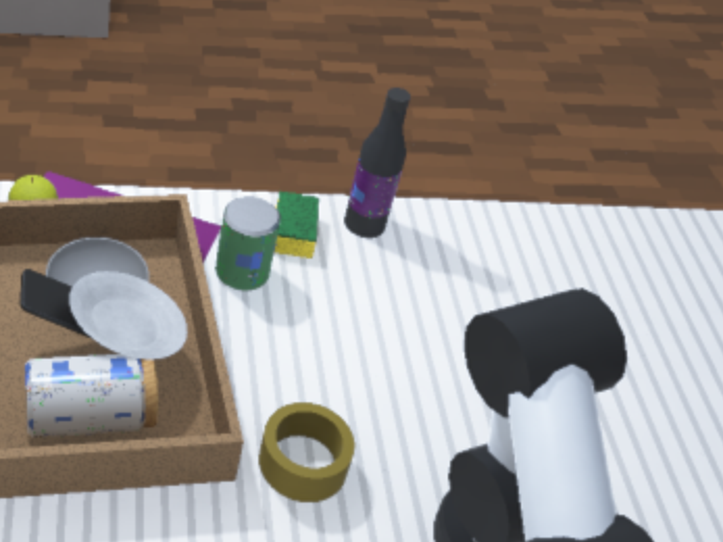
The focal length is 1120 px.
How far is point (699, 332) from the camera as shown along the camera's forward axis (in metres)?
1.612

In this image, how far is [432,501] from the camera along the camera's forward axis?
133.1 cm

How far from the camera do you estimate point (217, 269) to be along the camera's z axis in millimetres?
1492

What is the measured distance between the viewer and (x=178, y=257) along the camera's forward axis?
1.510 metres

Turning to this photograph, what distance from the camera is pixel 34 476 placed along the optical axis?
1191 millimetres

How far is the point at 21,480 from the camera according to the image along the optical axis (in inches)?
46.90

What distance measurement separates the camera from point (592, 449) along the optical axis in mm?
1060

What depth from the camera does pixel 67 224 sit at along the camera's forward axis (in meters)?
1.462

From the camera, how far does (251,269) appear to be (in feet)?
4.805
